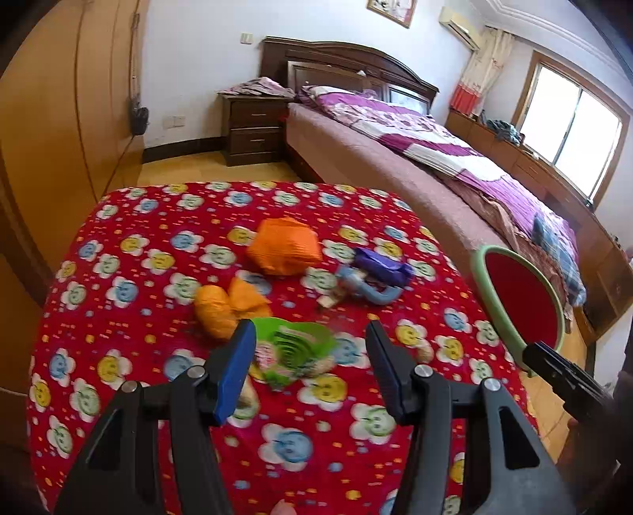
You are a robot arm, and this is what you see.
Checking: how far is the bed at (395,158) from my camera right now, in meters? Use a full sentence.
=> The distance between the lens and the bed at (395,158) is 0.970 meters.
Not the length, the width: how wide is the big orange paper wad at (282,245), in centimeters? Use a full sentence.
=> The real width of the big orange paper wad at (282,245) is roughly 8.0 centimeters.
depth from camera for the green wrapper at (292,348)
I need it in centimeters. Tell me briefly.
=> The depth of the green wrapper at (292,348) is 19.2 centimeters.
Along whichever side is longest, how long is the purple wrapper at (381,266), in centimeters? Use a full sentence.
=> Taking its longest dimension, the purple wrapper at (381,266) measures about 6.9 centimeters.
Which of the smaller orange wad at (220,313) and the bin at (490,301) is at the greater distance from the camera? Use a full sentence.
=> Of the smaller orange wad at (220,313) and the bin at (490,301), the one with the larger depth is the bin.
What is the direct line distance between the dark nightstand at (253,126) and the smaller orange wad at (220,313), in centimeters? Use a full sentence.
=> The real-world distance between the dark nightstand at (253,126) and the smaller orange wad at (220,313) is approximately 160.1 centimeters.
